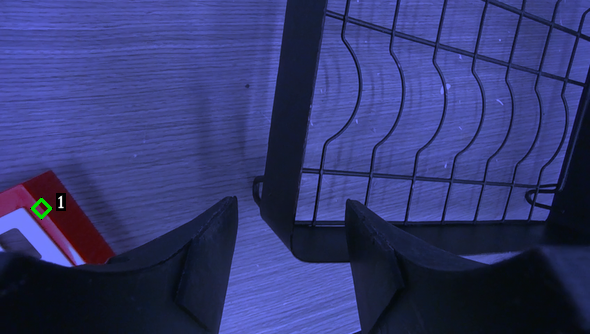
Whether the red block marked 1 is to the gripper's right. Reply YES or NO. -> NO
